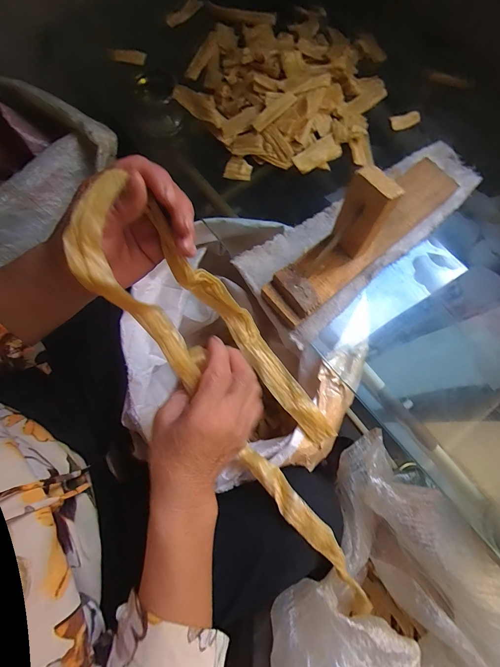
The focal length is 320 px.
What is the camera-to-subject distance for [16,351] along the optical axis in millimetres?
316

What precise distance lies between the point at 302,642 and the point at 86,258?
426 mm

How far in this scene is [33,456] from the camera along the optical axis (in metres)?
0.321

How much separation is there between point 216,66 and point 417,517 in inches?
25.56

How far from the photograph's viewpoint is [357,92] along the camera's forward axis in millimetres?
452

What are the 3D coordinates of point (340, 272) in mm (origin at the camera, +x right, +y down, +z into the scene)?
(104, -71, 366)

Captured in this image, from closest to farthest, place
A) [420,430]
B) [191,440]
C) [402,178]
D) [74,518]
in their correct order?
[191,440]
[74,518]
[402,178]
[420,430]

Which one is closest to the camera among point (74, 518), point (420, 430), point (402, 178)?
point (74, 518)

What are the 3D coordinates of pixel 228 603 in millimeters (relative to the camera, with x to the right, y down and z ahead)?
(-22, 265, 312)

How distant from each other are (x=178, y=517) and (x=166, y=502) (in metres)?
0.015

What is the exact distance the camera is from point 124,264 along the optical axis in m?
0.269

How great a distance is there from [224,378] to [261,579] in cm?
21.9

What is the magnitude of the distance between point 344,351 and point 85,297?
0.284 meters

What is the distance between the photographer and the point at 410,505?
352 millimetres

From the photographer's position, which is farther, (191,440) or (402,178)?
(402,178)

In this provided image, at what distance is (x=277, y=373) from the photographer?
0.344 metres

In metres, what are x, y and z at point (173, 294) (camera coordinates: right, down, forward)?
(-0.108, -0.055, 0.448)

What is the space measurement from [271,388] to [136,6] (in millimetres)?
716

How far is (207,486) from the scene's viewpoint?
0.266 meters

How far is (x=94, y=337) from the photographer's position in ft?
1.568

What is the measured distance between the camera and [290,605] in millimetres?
368

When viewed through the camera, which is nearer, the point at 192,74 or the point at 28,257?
the point at 28,257

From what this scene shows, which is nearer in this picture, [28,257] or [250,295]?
[28,257]
